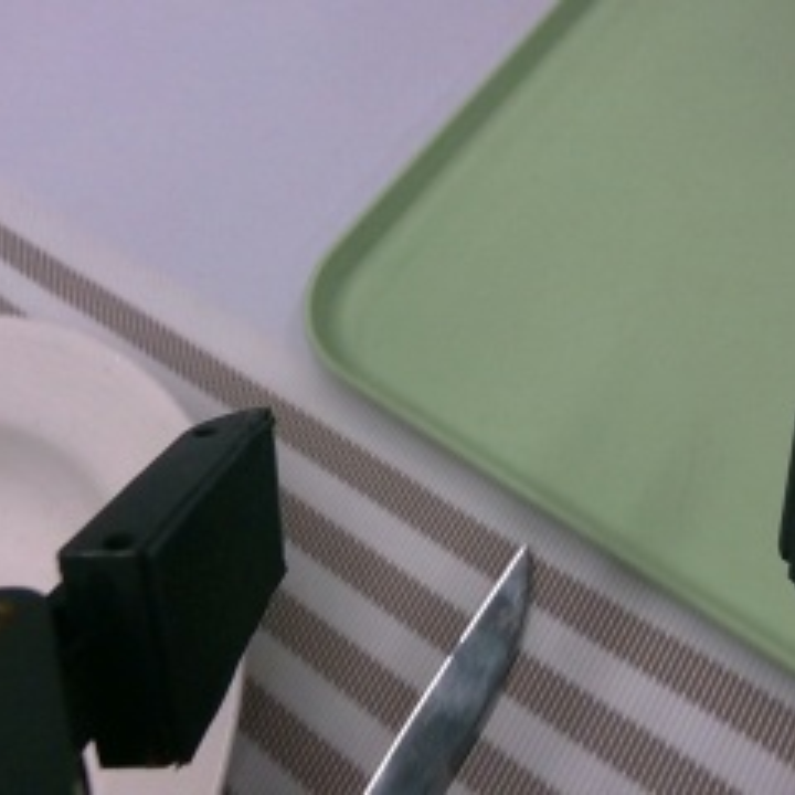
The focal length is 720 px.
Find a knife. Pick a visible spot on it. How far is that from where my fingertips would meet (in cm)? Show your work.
Where the fingertips would meet: pixel (538, 445), depth ≈ 11.4 cm
Knife: pixel (452, 687), depth ≈ 18.3 cm
Ahead = object depth - fingertip depth = 18.3 - 11.4 = 6.9 cm
Right of the fingertips ≈ -1.6 cm
Down from the fingertips ≈ 6.6 cm
Distance = sqrt(ahead^2 + right^2 + down^2) = sqrt(6.9^2 + (-1.6)^2 + 6.6^2) = 9.7 cm
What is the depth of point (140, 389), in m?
0.20
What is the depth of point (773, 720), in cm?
16.8
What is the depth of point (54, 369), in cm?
21.3
